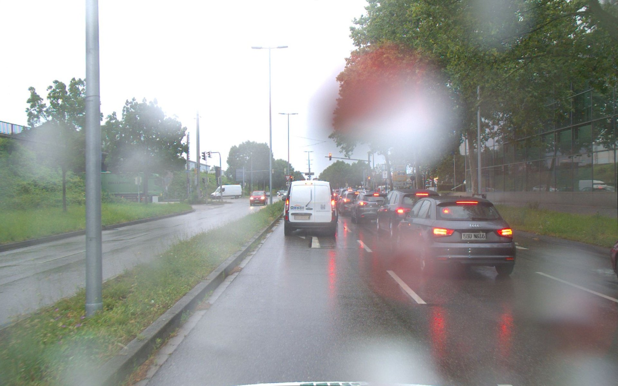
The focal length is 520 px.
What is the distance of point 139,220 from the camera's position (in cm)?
2897

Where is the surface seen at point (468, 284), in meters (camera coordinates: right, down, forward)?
(2.74, 1.60, 9.24)

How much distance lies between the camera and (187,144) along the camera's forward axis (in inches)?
1740

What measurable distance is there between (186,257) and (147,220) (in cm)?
2235

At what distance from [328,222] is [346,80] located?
16.4 meters

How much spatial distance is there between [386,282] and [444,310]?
1240 mm

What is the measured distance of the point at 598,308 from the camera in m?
6.91

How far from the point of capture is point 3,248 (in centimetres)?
1618

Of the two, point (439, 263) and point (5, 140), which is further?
point (5, 140)

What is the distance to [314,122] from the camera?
17.0 metres

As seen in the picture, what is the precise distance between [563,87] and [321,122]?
49.6 feet

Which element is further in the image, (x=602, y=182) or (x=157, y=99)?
(x=157, y=99)

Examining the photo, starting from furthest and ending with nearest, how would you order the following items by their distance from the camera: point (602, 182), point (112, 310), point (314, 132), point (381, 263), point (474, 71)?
point (602, 182) > point (474, 71) > point (314, 132) > point (381, 263) > point (112, 310)

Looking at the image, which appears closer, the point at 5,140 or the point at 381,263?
the point at 381,263

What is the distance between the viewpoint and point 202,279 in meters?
7.86

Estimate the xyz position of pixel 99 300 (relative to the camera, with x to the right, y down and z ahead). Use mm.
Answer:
(-2356, 1156, 5708)

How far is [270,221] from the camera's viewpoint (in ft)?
66.9

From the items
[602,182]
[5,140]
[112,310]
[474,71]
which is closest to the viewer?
[112,310]

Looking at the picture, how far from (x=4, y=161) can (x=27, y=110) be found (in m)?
8.52

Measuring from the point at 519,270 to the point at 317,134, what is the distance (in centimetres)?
907

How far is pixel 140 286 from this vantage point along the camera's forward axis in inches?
269

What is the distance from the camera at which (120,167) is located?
41.7 m

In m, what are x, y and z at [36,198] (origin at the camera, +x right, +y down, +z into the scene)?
(-16.74, 0.52, 31.30)
